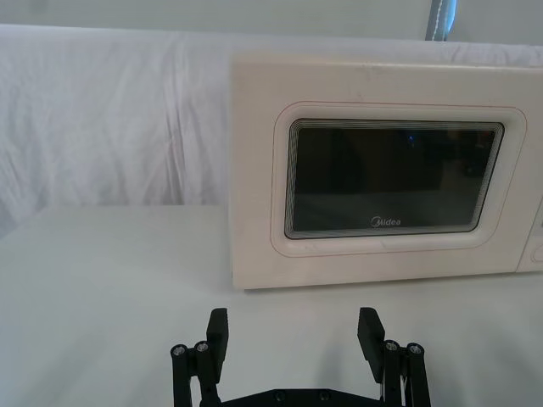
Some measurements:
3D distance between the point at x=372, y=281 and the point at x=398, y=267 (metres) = 0.038
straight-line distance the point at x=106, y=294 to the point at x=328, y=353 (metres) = 0.258
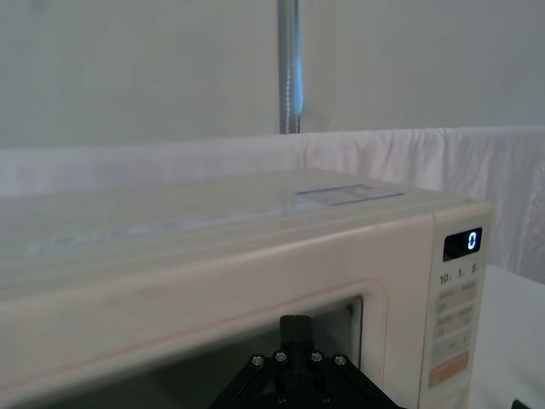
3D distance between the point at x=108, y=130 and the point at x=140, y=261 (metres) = 0.602
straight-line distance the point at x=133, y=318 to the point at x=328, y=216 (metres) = 0.159
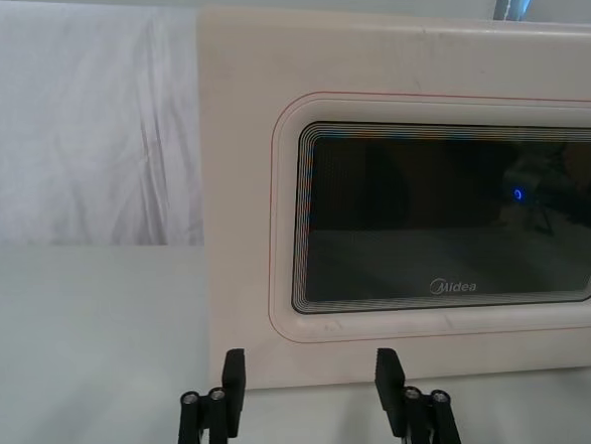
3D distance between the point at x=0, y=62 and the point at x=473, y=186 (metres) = 0.595
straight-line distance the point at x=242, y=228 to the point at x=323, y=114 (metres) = 0.078
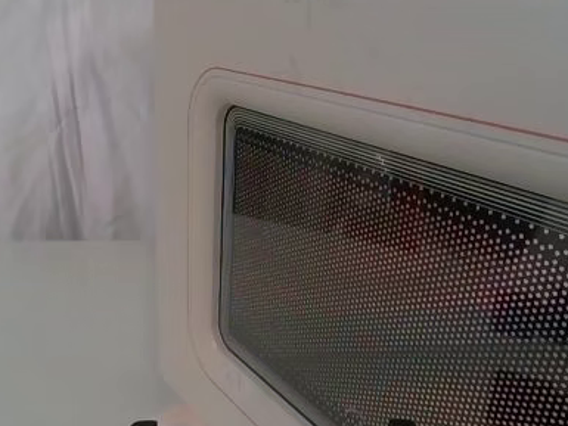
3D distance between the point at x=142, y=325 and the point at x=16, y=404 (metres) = 0.121
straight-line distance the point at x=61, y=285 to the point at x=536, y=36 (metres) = 0.469
